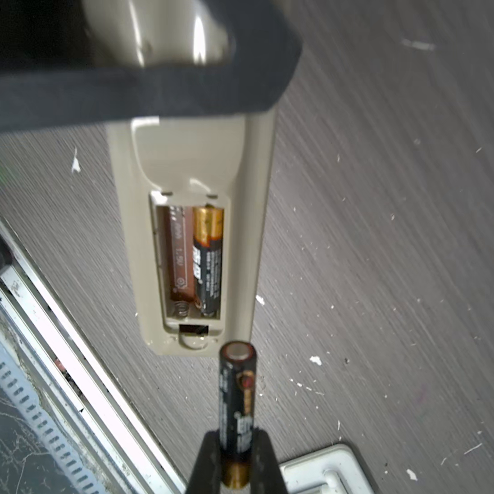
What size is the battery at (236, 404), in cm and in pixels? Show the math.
True size ≈ 4.3 cm
Endpoints: (235, 489), (238, 341)
Size in pixels = √((238 - 235)² + (489 - 341)²) = 148 px
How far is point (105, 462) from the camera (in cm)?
34.4
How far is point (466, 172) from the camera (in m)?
0.226
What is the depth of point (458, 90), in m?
0.217
